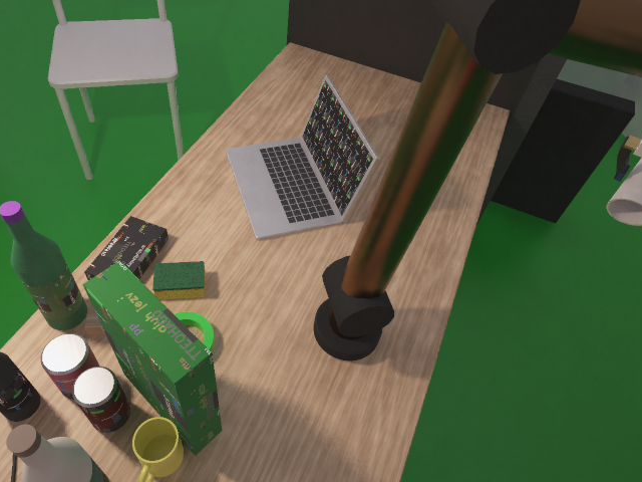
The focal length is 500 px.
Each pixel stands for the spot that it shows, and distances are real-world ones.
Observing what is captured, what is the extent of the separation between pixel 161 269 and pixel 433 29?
104.3cm

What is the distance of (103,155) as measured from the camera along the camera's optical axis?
2097 millimetres

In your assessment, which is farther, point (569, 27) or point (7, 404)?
point (7, 404)

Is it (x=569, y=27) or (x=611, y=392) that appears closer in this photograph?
(x=569, y=27)

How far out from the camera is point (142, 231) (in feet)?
3.424

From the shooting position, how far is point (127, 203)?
1941 mm

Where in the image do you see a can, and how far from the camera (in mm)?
(101,399), 730 mm

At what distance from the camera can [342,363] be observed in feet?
3.110

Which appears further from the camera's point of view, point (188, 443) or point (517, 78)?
point (517, 78)

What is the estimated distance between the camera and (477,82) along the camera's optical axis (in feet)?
1.737

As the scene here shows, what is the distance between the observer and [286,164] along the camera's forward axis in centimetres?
126.2

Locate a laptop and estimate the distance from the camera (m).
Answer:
(305, 172), 1.251 m

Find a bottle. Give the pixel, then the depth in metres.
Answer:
(43, 271), 0.785 metres

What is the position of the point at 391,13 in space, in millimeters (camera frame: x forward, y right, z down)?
(1468, 205, -667)

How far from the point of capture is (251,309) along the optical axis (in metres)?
0.997

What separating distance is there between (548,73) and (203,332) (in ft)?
3.876

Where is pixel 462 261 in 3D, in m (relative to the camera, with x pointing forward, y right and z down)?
(1.141, 0.319, 0.047)

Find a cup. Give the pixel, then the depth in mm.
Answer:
(639, 191), 828 mm

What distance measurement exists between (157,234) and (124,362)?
1.100ft

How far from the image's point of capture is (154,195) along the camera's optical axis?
116.3 centimetres

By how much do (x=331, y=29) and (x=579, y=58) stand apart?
3.812ft
